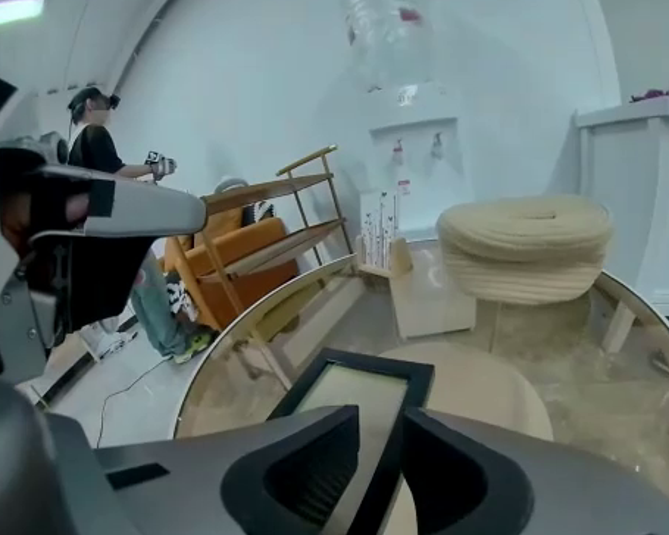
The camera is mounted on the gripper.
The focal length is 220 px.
<question>what depth is point (522, 144) at</question>
<answer>0.643 meters.</answer>
<question>Is point (387, 119) more distant from the camera than 1.3 meters?</question>
<answer>No.</answer>
<question>Estimate the distance that separates point (331, 230) and point (500, 144).</question>
<answer>0.797 meters.</answer>
<question>Which object has the greater depth, point (532, 316) or point (494, 410)?</question>
<answer>Point (532, 316).</answer>
<question>Tell me which of point (500, 144) and point (353, 169) sits nearer to the lens.</question>
<answer>Point (500, 144).</answer>
<question>From the camera, how far is point (331, 230)?</question>
<answer>0.997 meters.</answer>
<question>What's the distance between point (494, 410) and point (387, 119)?</question>
<answer>0.728 meters.</answer>
<question>how far apart point (532, 316) and point (522, 144)</question>
<answer>0.704 meters.</answer>
